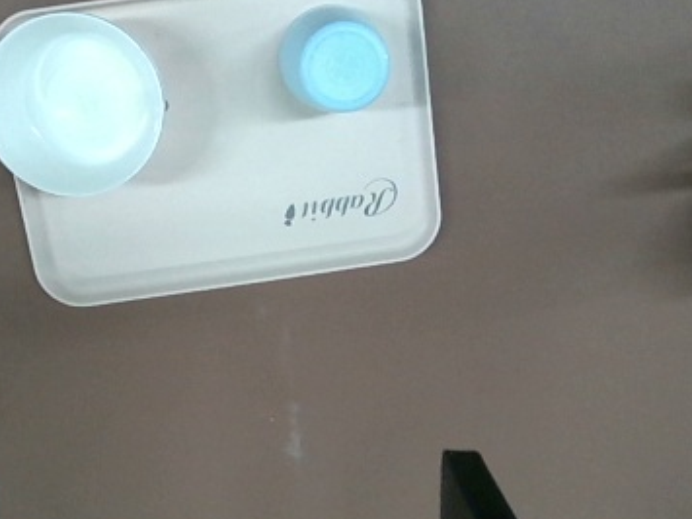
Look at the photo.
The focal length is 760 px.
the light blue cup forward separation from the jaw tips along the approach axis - 30.2cm.
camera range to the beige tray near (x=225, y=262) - 57.6cm.
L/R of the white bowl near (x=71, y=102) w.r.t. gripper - Left.
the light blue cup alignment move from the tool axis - Right 5.0cm, then up 10.8cm.
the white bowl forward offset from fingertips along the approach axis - 37.5cm.
